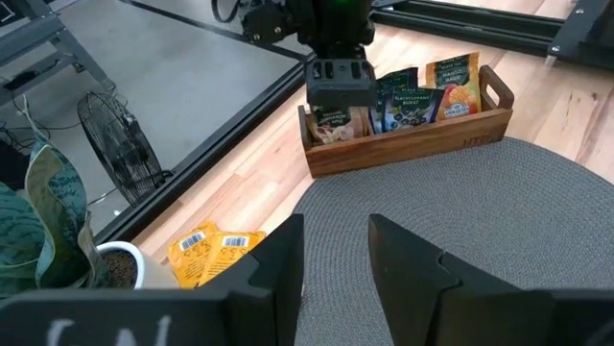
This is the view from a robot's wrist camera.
[request] From the camera's view, to sweep the yellow packet seen at [190, 248] away from the gripper, do you sweep to the left?
[reply] Yes
[request] If the yellow packet seen at [190, 248] slid a bit rightward in the camera's view, would the room between it and the gripper become smaller or larger?
[reply] Smaller
[request] To centre the wooden tray seen at [474, 130] in the next shot, should the wrist yaw left or right?
[reply] Right
